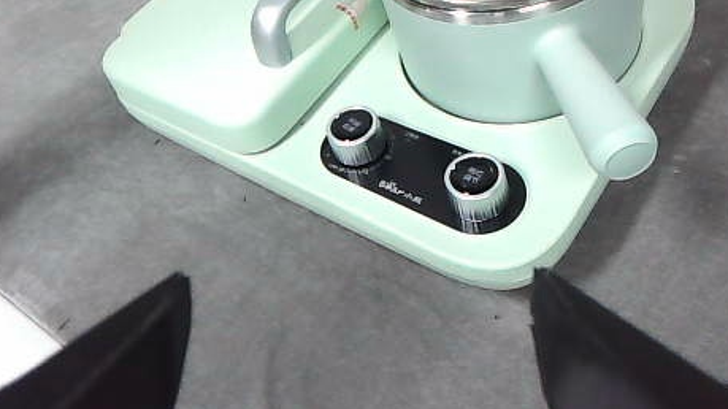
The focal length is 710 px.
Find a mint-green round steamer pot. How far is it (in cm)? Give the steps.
Pixel: (546, 54)
Opposite edges: (387, 14), (641, 7)
Size in pixels = √((641 − 387)² + (14 − 7)²) = 254 px
True size ≈ 14.0 cm
Depth = focal length × true size ÷ size in pixels = 710 × 14.0 ÷ 254 = 39.1 cm
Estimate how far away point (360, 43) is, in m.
0.494
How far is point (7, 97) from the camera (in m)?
0.661
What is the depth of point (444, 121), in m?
0.438
